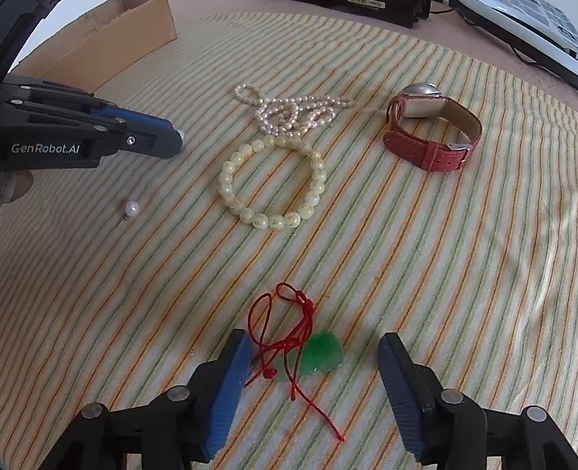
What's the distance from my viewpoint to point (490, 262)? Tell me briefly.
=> Around 5.1 inches.
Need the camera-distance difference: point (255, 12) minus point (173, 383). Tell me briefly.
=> Estimated 7.2 inches.
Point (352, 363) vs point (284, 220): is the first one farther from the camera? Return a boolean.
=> False
